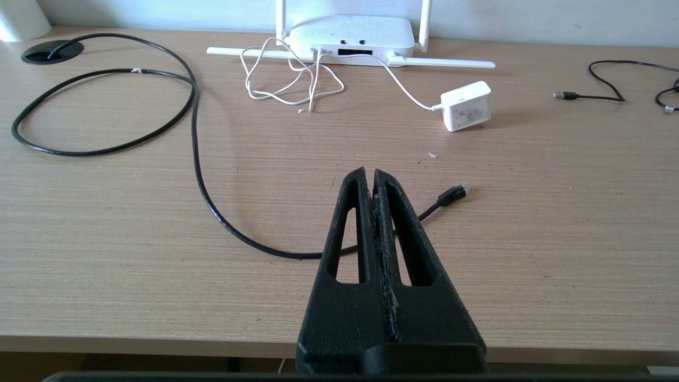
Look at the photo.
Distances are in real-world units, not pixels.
Could you work out the distance between pixel (x=140, y=216) and pixel (x=261, y=64)? Answer: About 12.3 in, straight-line.
Quick one: depth of pixel (x=281, y=328)? Answer: Estimated at 11.1 in.
depth check: pixel (x=426, y=213) beyond pixel (x=548, y=164)? Answer: no
From where the camera is, is pixel (x=465, y=62) the more distant one compared to pixel (x=140, y=216)? Answer: yes
Can you see whether pixel (x=450, y=152) or pixel (x=261, y=64) is farther from the camera? Answer: Pixel (x=261, y=64), I'd say.
Between pixel (x=426, y=213) and pixel (x=281, y=328), how far is it? Answer: The distance is about 6.9 in.
